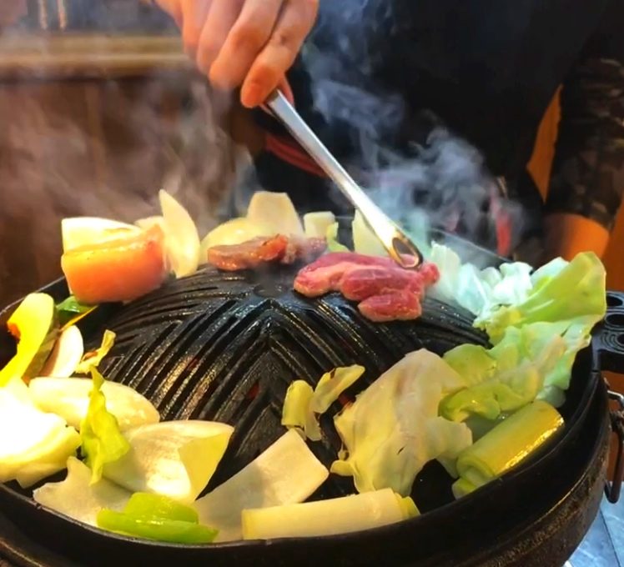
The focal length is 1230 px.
Operator: Depth to the pink raw meat slice seen at (369, 283), please.
Robot: About 63.2 cm.
Operator: Of the white vegetable slice seen at (327, 515) and the green cabbage piece seen at (530, 339), which lies nearer to the camera?
Robot: The white vegetable slice.
Operator: Give the true size of the white vegetable slice seen at (327, 515) along its longest axis.
Robot: About 7.4 cm.
Operator: depth from camera for the metal tongs
Robot: About 67.7 cm.
